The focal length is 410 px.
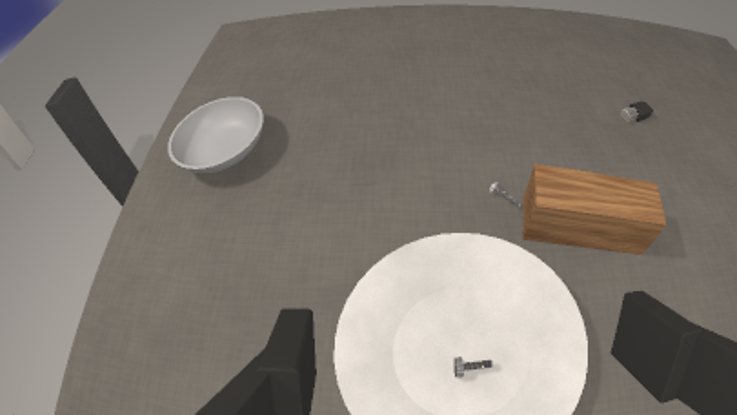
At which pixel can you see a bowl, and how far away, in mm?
(215, 135), 365 mm

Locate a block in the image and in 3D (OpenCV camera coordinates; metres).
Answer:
(590,210), at (0.143, 0.001, 0.235)

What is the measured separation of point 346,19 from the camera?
0.48 m

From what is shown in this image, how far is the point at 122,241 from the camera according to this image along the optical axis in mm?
306

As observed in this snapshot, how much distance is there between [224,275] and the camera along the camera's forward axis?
0.914 feet

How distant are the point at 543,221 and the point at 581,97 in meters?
0.19

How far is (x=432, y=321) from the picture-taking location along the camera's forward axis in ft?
0.80

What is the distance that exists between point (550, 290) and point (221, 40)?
19.20 inches

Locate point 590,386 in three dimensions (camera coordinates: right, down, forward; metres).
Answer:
(0.137, 0.109, 0.208)

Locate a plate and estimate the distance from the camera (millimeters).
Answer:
(472, 323), 239 millimeters

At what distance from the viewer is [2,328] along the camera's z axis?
1153 mm

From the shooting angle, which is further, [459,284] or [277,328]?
[459,284]

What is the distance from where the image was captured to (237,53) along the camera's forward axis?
46.2 centimetres

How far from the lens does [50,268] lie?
131.6 centimetres

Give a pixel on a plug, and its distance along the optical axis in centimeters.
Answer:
(637, 111), 33.0 centimeters

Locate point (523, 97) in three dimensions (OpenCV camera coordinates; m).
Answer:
(0.150, -0.106, 0.365)

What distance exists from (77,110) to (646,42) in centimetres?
142.4

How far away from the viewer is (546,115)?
348 mm

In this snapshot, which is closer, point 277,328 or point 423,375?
point 277,328

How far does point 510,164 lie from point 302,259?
180 millimetres

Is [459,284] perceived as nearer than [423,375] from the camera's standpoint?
No

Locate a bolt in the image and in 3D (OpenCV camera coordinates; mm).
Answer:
(466,366), at (57, 91, 216)
